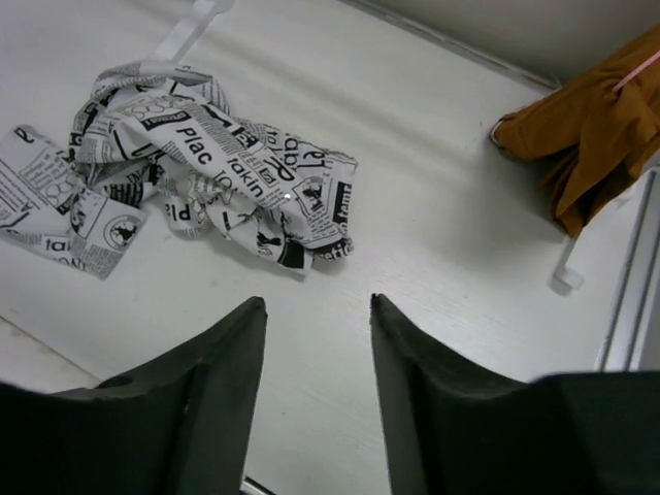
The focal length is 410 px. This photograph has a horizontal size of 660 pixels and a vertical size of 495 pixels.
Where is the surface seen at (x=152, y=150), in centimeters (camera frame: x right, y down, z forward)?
(-21.4, -11.9, 48.2)

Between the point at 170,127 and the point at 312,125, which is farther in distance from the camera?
the point at 312,125

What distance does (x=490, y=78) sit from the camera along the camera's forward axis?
67.0 cm

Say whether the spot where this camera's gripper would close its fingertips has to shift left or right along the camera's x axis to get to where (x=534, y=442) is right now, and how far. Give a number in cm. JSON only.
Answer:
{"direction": "right", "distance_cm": 2.4}

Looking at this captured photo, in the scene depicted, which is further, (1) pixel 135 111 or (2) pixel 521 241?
(2) pixel 521 241

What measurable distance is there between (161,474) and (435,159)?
593mm

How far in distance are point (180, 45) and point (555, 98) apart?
528 mm

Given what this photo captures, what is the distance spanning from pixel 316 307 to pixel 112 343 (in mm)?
243

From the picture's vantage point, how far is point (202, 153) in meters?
0.463

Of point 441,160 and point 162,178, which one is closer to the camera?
point 162,178

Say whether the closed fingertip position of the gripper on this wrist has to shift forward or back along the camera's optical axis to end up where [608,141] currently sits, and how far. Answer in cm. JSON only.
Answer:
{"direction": "forward", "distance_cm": 19.8}

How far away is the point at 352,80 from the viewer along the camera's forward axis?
645mm

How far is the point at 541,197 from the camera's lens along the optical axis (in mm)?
593

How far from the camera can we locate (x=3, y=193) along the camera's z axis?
20.98 inches

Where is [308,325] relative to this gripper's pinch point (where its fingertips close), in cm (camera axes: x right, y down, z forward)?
(-2.3, 7.2, 35.1)

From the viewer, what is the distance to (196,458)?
7.6 centimetres

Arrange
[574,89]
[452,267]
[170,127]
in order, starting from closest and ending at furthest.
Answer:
1. [574,89]
2. [170,127]
3. [452,267]

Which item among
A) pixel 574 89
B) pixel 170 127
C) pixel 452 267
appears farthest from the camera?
pixel 452 267

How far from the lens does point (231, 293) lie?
508 millimetres

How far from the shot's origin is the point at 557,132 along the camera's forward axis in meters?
0.443

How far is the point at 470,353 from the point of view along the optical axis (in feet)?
1.654

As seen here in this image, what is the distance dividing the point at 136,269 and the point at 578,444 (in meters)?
0.547

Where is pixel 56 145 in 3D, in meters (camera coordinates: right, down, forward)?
(-0.386, -0.146, 0.564)

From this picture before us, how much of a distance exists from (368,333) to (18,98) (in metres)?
0.604

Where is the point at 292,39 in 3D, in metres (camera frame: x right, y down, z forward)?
(-0.065, -0.348, 0.668)

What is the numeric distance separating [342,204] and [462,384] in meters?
0.488

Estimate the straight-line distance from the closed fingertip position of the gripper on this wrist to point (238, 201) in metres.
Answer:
0.361
